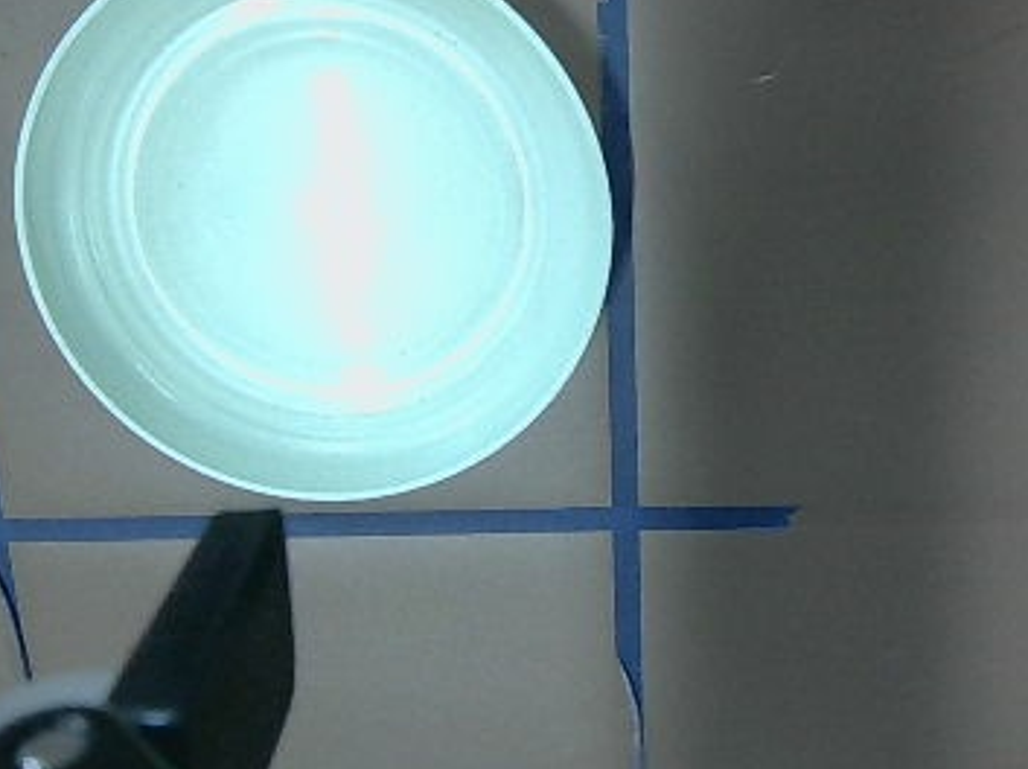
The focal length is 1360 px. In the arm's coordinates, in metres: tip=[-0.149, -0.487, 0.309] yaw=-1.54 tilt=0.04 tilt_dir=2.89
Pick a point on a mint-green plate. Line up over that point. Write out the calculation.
Mint-green plate: pixel (318, 205)
Where the gripper would land: (662, 99)
Gap right in the image ≈ -0.119 m
Gap up in the image ≈ -0.034 m
Image right, in the arm's axes = (cos(yaw), sin(yaw)) = (cos(-1.54), sin(-1.54)) = (0.031, -1.000)
Image up, in the arm's axes = (-sin(yaw), cos(yaw)) = (1.000, 0.031)
Move = gap right × image right + gap up × image up = -0.119 × (0.031, -1.000) + (-0.034) × (1.000, 0.031) = (-0.038, 0.118) m
Target = tip + move = (-0.149, -0.487) + (-0.038, 0.118) = (-0.187, -0.369) m
Distance to move = √((-0.038)² + 0.118²) = 0.124 m
Lined up to begin with (within 0.02 m)? 0.124 ≥ 0.02, so no
